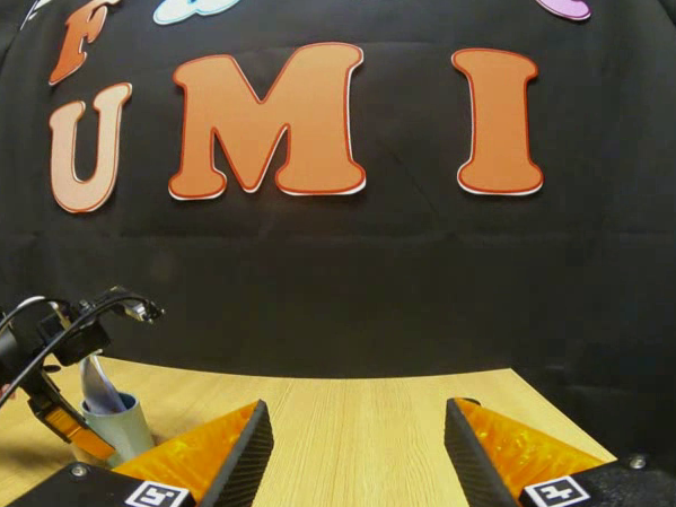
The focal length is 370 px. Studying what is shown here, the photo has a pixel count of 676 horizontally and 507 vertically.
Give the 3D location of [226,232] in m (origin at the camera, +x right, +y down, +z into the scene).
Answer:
(-0.183, -0.039, 0.570)

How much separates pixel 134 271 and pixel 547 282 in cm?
73.5

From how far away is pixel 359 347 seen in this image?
58.3 cm

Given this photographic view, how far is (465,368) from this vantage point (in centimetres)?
57.0

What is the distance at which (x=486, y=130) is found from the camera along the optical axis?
0.48m

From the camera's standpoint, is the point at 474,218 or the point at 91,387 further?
the point at 474,218

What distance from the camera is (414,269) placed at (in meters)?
0.54

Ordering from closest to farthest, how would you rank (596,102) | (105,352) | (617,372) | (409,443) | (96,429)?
(96,429) → (409,443) → (596,102) → (617,372) → (105,352)

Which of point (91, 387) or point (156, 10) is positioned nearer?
point (91, 387)

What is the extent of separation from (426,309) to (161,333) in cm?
49.0

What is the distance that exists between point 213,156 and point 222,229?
0.14m

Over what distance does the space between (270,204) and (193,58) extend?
0.36 metres

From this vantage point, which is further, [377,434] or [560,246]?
[560,246]

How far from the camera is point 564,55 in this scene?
449 millimetres

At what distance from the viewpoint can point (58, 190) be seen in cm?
61.2

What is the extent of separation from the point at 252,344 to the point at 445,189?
0.43 meters

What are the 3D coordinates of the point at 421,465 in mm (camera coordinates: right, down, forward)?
(89, 266, 326)

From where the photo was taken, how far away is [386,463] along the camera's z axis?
338 millimetres

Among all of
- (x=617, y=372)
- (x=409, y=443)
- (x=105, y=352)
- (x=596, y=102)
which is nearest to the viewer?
(x=409, y=443)

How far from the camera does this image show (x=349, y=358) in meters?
0.59

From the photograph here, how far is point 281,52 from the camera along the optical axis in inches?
20.06

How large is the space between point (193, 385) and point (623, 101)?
96.5cm

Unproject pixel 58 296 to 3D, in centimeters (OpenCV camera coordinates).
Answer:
(-64.7, 11.4, 64.1)
